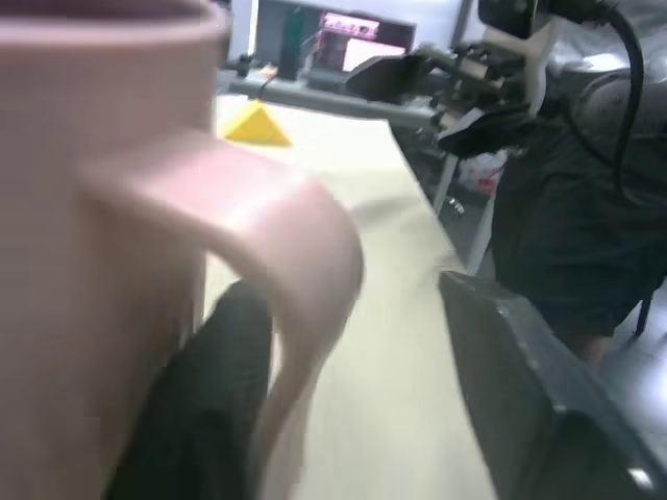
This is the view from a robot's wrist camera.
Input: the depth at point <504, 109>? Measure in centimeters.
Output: It's roughly 26.5 cm from the lens.
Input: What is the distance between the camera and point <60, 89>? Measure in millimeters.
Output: About 54 mm.
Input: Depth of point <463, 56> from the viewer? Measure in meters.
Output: Roughly 0.260 m from the viewpoint.
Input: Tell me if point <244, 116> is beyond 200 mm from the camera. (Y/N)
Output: Y
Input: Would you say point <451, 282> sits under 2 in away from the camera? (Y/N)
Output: N
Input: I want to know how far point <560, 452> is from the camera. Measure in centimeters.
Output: Roughly 6.7 cm.
